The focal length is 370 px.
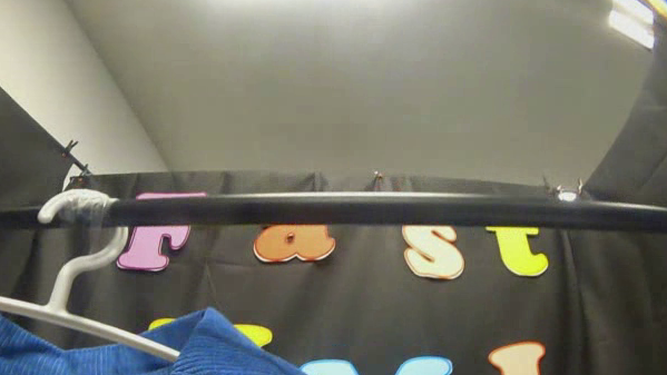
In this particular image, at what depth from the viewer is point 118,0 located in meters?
1.420

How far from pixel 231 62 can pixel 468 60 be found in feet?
4.450

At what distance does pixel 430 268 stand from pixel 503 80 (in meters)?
1.657

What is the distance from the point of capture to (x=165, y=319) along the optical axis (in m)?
0.751

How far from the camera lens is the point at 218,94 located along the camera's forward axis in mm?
2159

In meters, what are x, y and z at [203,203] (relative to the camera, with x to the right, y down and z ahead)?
(-0.068, 0.008, 0.179)

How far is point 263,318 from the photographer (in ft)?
2.560

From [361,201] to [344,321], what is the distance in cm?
69.4

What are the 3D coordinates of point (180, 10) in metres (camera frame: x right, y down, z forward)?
(-0.687, -1.107, 1.566)

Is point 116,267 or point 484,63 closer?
point 116,267

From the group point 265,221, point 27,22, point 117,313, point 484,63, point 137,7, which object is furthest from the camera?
point 484,63

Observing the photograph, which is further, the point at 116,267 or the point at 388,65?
the point at 388,65

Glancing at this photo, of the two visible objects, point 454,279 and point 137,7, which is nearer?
point 454,279

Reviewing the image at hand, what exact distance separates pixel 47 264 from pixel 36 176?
0.380 metres

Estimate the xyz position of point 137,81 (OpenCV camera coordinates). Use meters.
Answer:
(-1.175, -0.837, 1.977)

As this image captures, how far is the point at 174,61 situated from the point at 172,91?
0.288 meters

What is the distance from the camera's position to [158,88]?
2.061m

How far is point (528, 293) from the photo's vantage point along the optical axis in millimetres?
845

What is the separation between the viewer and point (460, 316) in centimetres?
79.1

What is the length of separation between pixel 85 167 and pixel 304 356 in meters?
1.144

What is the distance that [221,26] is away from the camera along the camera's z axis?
5.565ft

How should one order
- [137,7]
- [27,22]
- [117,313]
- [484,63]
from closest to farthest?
1. [117,313]
2. [27,22]
3. [137,7]
4. [484,63]

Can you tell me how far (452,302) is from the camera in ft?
2.696
